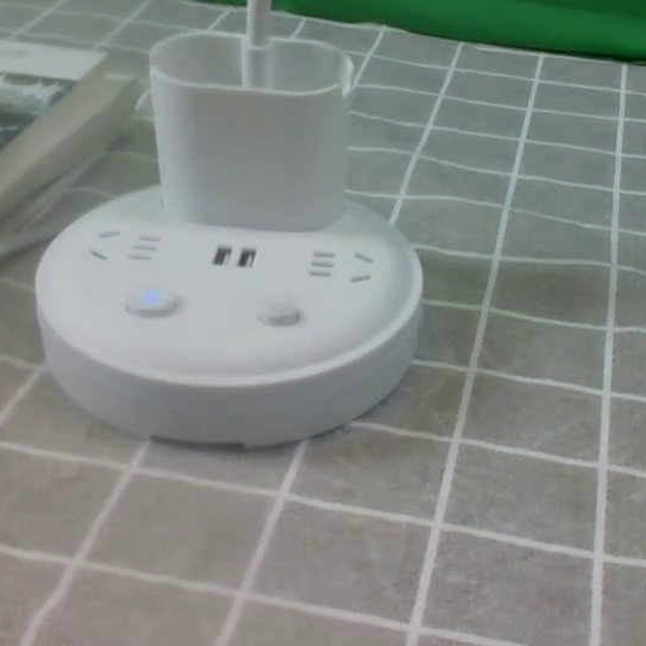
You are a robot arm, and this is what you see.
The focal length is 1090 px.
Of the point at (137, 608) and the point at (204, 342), the point at (137, 608) is lower.
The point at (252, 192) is 4.5 centimeters above the tabletop.
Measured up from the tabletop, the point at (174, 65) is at 8.1 centimeters.
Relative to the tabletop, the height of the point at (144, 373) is 2.5 centimeters.
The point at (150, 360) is 2.7 centimeters above the tabletop.
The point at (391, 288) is 2.9 centimeters above the tabletop.
